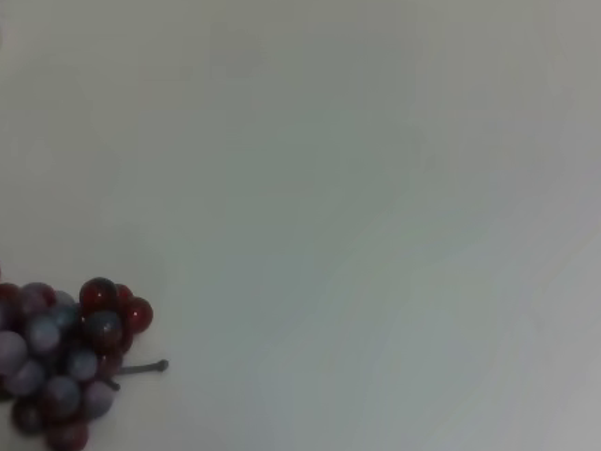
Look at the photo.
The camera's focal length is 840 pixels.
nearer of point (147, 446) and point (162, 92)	point (147, 446)
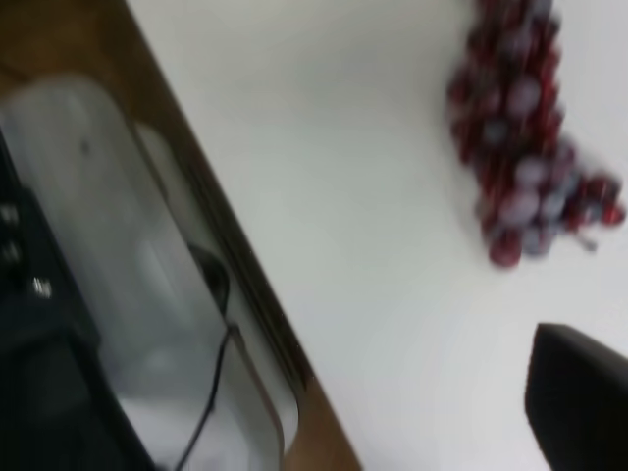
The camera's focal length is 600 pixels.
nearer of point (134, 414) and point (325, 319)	point (325, 319)
